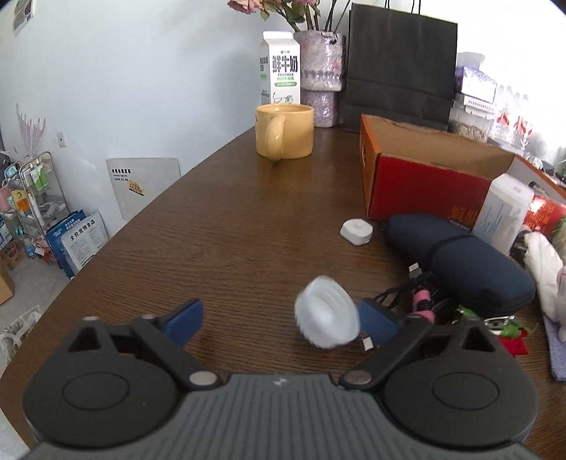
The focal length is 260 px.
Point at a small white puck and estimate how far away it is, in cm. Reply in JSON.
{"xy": [356, 231], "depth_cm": 22.9}
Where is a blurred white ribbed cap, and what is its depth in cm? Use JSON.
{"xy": [327, 313], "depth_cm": 13.8}
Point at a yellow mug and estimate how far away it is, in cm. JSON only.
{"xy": [284, 131], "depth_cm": 36.5}
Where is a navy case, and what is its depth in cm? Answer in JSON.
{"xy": [467, 262], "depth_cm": 14.1}
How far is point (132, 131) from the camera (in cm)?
84.2
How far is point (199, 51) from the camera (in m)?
0.63
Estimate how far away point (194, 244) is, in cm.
22.8
